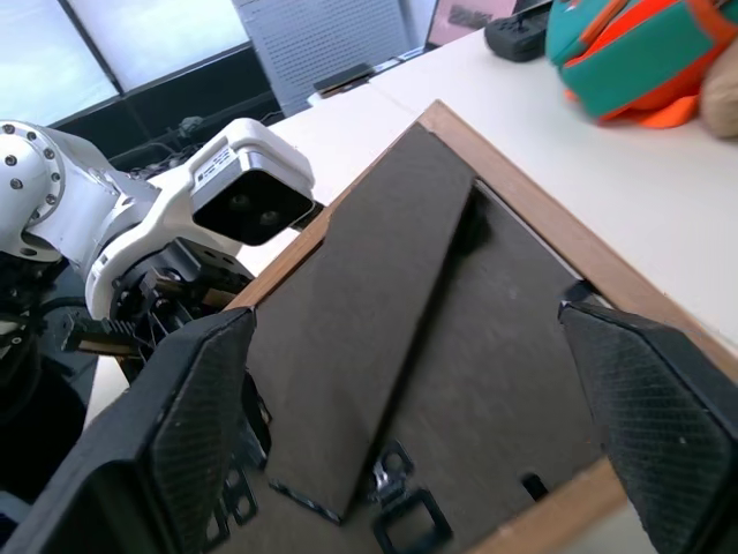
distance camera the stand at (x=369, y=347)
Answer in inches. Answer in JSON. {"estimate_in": 5.8}
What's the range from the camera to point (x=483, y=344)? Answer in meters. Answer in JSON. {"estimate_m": 0.130}
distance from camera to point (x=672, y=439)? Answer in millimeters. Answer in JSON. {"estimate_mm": 66}
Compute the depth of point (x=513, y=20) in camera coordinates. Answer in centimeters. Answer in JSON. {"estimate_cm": 62.3}
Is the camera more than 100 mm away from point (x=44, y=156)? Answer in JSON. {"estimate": true}
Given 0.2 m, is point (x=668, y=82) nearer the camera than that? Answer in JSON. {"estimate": false}
